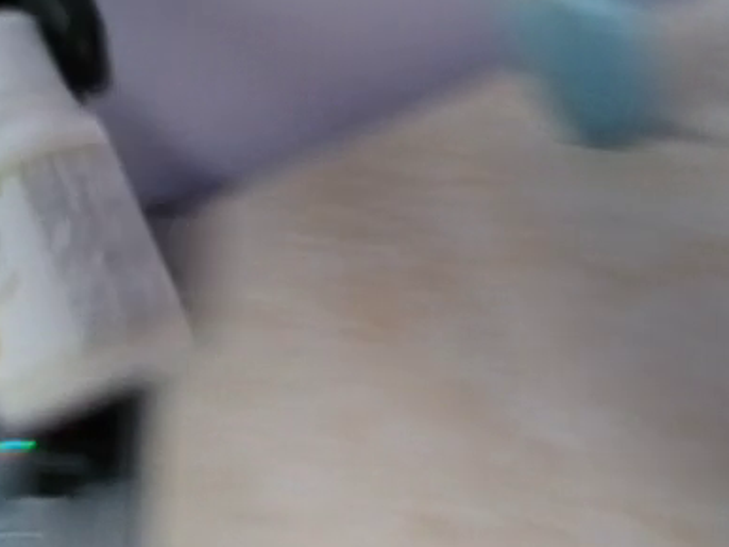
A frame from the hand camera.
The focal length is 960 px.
Say the depth of the point at <367, 466>. (Unit: inches)
17.4
Please estimate how far the point at <552, 495> lies from the point at <104, 104>. (Unit: inches)
19.1
Judging from the image, how far is the point at <367, 466> from the point at <720, 23> in inches?
16.5
